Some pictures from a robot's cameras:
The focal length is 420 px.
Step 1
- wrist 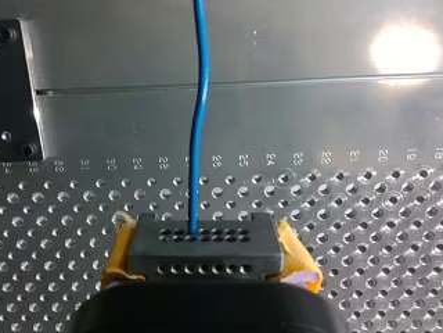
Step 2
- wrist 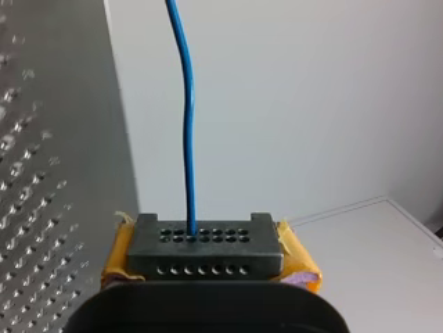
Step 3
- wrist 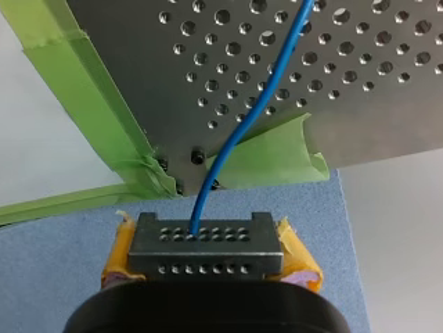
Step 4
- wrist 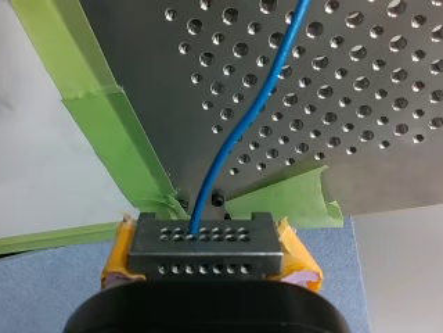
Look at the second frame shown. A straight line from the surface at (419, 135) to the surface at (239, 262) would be 1.54m long.
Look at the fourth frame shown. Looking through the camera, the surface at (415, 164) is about 0.29m away.
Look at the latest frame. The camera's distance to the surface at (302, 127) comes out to 0.27m.
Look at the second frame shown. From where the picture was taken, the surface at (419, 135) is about 1.48m away.
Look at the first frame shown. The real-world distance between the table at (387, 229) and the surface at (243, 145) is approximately 0.13m.
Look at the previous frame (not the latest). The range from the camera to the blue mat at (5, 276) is 0.43m.
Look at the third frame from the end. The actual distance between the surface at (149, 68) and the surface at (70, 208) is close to 0.65m.
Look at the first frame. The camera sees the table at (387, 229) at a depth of 0.33m.
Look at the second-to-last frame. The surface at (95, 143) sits 0.31m from the camera.
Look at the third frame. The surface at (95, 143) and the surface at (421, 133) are 0.23m apart.
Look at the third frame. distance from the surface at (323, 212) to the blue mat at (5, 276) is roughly 0.33m
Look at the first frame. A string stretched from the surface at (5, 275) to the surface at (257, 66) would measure 0.26m.
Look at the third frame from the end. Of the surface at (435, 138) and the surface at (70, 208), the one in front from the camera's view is the surface at (70, 208).
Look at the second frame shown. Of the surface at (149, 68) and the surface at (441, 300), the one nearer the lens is the surface at (149, 68).
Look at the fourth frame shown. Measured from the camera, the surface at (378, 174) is 0.30m away.
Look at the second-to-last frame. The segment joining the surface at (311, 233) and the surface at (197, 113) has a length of 0.20m.
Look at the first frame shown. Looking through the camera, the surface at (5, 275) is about 0.34m away.
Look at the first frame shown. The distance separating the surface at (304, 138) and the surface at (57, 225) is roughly 0.20m.
